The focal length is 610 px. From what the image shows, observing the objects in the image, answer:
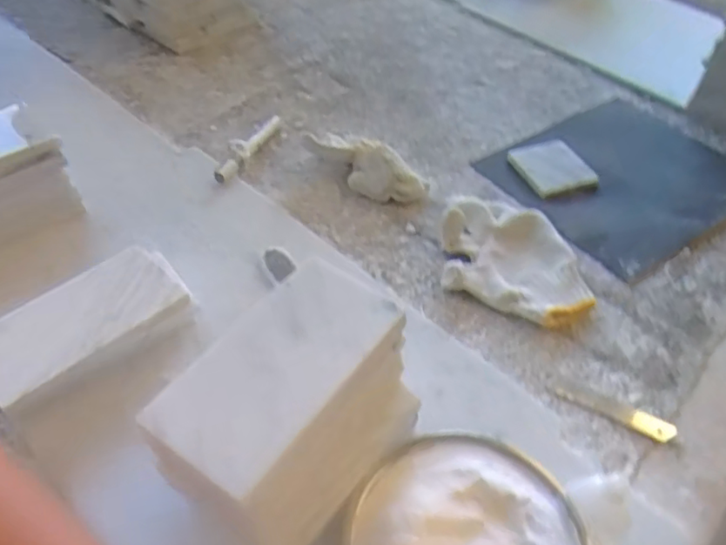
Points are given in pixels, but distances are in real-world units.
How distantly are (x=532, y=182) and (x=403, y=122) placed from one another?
0.182 m

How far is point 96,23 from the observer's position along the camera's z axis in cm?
83.4

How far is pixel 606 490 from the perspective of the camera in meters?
0.373

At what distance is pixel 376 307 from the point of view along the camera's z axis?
1.221 feet

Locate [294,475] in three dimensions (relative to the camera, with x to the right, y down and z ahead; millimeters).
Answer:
(-38, 112, 336)

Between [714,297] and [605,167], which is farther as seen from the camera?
[605,167]

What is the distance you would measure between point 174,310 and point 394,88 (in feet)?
1.544

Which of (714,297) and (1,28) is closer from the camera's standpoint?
(714,297)

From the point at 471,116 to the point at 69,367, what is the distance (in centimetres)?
56.1

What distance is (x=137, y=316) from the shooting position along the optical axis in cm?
46.8

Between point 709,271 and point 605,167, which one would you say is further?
point 605,167

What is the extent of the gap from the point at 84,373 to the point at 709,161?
69.2 centimetres

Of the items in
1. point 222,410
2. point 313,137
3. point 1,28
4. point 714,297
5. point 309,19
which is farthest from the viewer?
point 309,19

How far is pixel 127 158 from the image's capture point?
667mm

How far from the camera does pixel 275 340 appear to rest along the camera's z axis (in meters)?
0.360

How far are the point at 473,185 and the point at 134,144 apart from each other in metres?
0.383

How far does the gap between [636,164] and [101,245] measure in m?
0.591

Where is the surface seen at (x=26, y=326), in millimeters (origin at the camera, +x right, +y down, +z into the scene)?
(-255, 41, 462)

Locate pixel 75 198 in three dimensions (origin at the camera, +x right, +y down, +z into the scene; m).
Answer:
(-0.275, -0.070, 0.583)

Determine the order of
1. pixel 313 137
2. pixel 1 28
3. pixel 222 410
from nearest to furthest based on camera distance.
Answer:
pixel 222 410 < pixel 313 137 < pixel 1 28

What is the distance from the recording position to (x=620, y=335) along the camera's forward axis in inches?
21.63

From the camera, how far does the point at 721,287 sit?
1.966 ft

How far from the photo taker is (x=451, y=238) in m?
0.609
